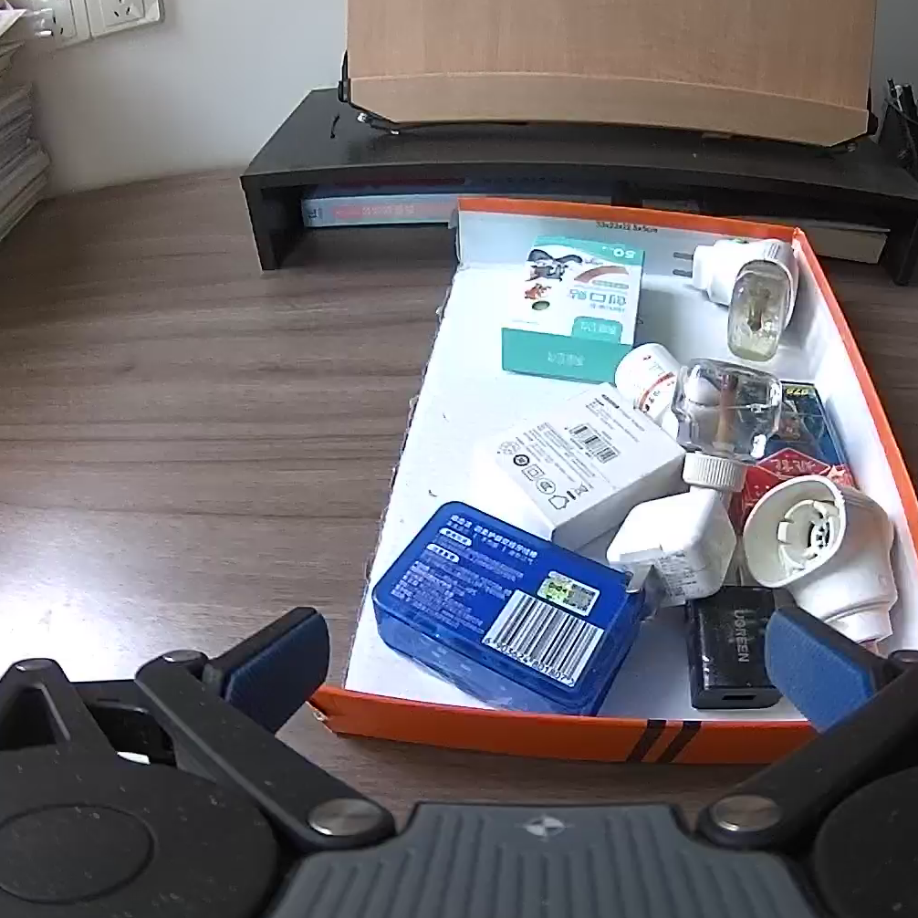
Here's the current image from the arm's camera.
is a 5.2 centimetres opening between the fingers too small for the teal carton at <575, 310>? Answer in JSON.
=> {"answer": true}
In the robot's view, is the blue plastic box at <508, 615> narrower than 16 centimetres? Answer in JSON.
=> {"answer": true}
On screen, is the teal carton at <575, 310> positioned down or up compared with the blue plastic box at <508, 615>? Answer in JSON.
=> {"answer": "up"}
With respect to the camera, is the teal carton at <575, 310> moved farther or closer when it's brought to the blue plastic box at <508, 615>? Answer in JSON.
=> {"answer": "closer"}
